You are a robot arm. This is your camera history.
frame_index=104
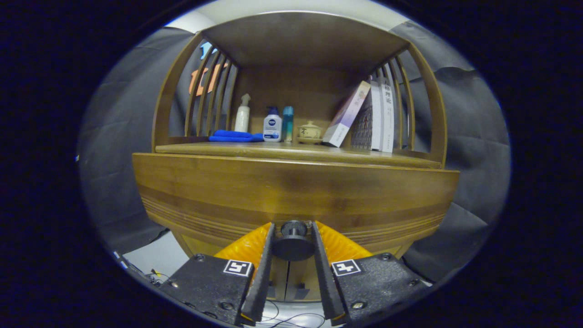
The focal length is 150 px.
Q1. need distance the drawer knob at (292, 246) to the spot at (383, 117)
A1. 0.404 meters

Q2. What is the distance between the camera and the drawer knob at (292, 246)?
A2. About 0.105 meters from the camera.

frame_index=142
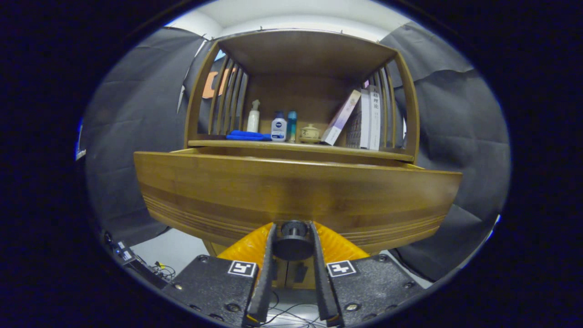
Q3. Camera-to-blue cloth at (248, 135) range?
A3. I'd say 0.476 meters.

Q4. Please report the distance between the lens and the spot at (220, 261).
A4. Looks like 0.061 meters.

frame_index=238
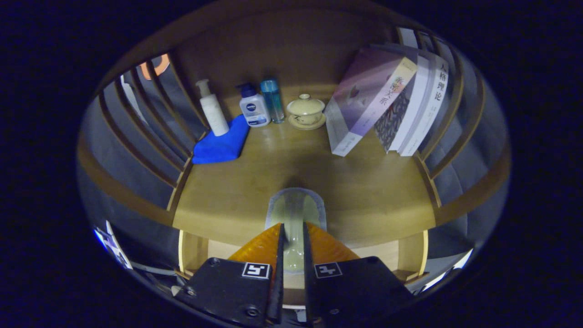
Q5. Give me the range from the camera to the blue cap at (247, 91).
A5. 0.270 meters.

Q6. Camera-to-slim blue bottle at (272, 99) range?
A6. The slim blue bottle at (272, 99) sits about 0.301 meters away.

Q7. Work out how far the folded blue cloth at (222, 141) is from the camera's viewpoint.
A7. Maybe 0.319 meters.

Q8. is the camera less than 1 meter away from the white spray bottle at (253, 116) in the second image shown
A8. yep

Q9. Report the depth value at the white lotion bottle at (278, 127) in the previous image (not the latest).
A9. Somewhere near 0.566 meters.

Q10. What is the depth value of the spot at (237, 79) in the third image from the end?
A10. 0.455 meters or so.

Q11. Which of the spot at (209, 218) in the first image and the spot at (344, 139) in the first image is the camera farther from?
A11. The spot at (344, 139) in the first image is deeper.

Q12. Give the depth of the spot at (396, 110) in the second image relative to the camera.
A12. Around 0.801 meters.

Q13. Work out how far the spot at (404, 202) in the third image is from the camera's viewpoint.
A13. Approximately 0.197 meters.

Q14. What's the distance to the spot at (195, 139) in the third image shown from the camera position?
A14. It's 0.321 meters away.

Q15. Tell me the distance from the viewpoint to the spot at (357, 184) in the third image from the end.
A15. I'd estimate 0.151 meters.

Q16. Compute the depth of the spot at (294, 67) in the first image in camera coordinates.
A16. Close to 0.453 meters.

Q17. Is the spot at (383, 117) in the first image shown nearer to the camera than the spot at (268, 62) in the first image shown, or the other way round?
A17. Closer: the spot at (383, 117) in the first image shown

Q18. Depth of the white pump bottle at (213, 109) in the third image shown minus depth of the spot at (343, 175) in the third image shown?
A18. 0.041 meters, approximately.

